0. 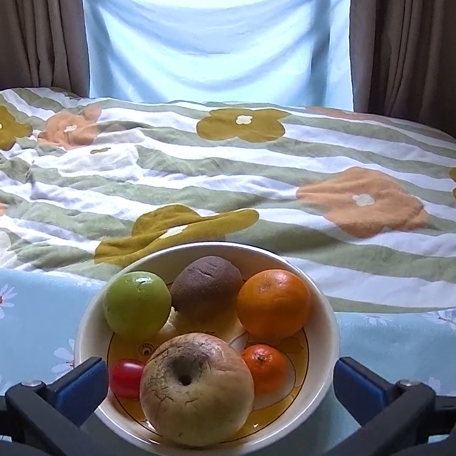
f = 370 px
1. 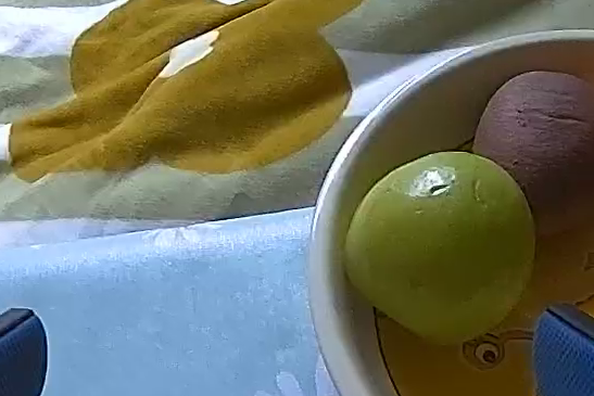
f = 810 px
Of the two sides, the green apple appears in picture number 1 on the right.
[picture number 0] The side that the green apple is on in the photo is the left.
